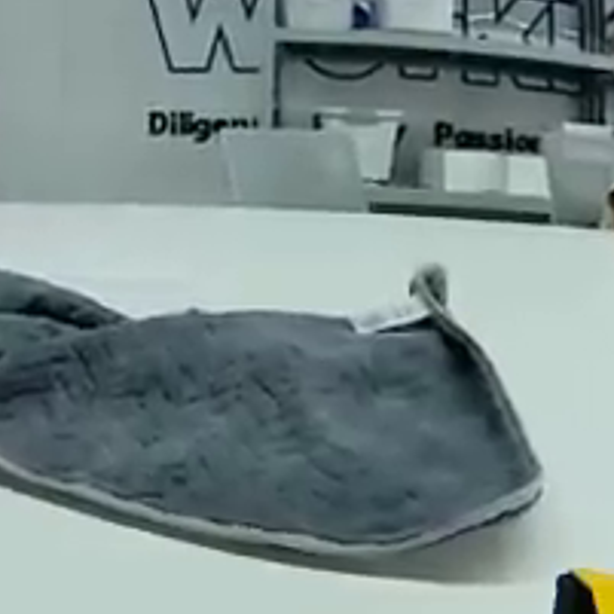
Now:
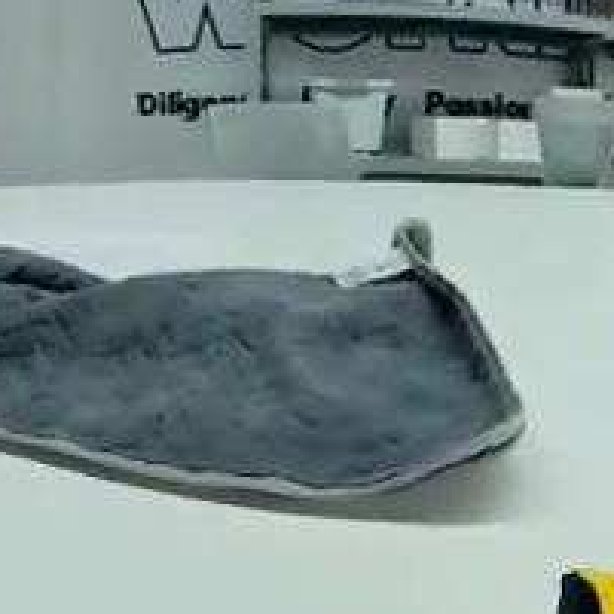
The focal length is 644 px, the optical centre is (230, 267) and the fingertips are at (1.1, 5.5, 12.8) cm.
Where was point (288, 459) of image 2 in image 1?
[309, 513]
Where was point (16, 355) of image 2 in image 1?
[35, 392]
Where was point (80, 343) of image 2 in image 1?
[100, 383]
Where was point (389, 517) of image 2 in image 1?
[405, 575]
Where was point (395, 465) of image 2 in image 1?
[417, 525]
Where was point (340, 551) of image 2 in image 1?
[354, 606]
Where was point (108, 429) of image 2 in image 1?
[130, 474]
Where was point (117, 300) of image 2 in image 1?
[137, 339]
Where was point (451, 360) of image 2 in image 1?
[467, 413]
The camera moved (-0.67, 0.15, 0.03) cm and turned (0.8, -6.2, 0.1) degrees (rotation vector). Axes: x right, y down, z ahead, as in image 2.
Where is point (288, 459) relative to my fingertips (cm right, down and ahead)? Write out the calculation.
In image 1: (309, 513)
Lens distortion: too large to triangulate
Depth ≈ 22.1 cm
Right of the camera ≈ 2.1 cm
Down from the camera ≈ 6.8 cm
Offset = (right, down, depth) - fingertips = (2.1, 6.8, 22.1) - (1.1, 5.5, 12.8) = (1.0, 1.3, 9.3) cm
Between the fingers? no
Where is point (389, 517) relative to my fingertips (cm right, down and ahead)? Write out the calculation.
In image 1: (405, 575)
Lens distortion: too large to triangulate
Depth ≈ 19.2 cm
Right of the camera ≈ 5.1 cm
Down from the camera ≈ 8.1 cm
Offset = (right, down, depth) - fingertips = (5.1, 8.1, 19.2) - (1.1, 5.5, 12.8) = (4.0, 2.6, 6.4) cm
Between the fingers? no
